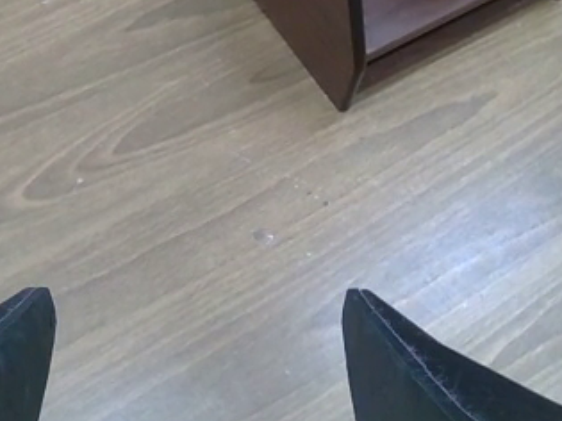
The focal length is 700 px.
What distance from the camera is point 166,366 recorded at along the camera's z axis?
0.355 meters

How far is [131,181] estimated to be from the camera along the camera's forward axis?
0.397 meters

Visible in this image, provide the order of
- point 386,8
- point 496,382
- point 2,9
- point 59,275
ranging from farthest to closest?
point 2,9 > point 386,8 > point 59,275 > point 496,382

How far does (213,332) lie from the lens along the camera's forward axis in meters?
0.365

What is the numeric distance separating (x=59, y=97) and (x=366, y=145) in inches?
7.37

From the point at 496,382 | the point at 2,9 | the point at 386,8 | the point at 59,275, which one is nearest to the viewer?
the point at 496,382

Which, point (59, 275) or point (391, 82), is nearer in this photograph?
point (59, 275)

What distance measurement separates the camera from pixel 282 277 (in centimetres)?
38.2

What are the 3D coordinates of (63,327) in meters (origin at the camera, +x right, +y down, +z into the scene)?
(-0.114, 0.061, 0.358)

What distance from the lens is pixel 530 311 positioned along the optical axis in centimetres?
38.8

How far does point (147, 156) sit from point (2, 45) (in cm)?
12.3

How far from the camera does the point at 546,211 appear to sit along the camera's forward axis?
0.415 metres

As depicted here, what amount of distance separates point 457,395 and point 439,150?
348mm

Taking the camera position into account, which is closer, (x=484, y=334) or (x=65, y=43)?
(x=484, y=334)

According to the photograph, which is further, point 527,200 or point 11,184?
point 527,200

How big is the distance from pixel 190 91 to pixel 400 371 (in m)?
0.344

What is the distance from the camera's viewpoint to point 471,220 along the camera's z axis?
1.338ft

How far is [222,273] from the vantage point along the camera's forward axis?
14.92 inches

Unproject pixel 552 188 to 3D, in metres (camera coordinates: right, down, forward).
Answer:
(0.158, -0.013, 0.422)

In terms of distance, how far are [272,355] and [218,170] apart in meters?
0.112

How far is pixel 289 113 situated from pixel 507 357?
0.605 feet

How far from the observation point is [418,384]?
0.312 ft

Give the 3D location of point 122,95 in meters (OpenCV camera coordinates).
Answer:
(-0.097, -0.070, 0.420)
